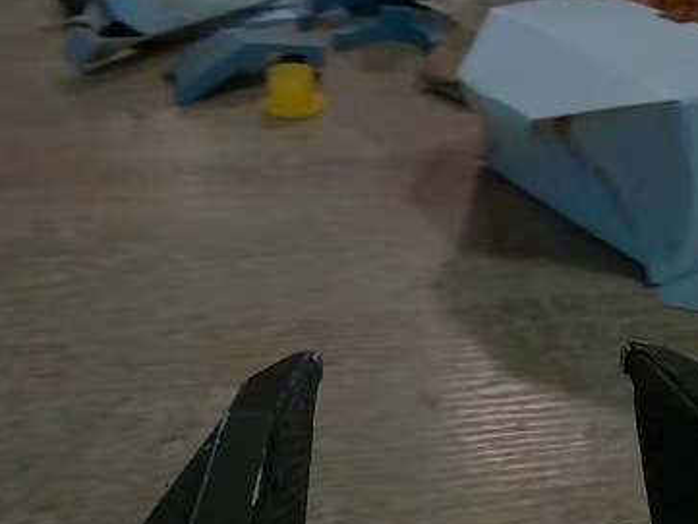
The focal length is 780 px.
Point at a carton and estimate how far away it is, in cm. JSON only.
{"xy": [629, 126], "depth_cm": 21.9}
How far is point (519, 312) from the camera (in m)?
0.230
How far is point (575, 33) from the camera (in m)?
0.244
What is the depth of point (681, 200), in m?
0.223
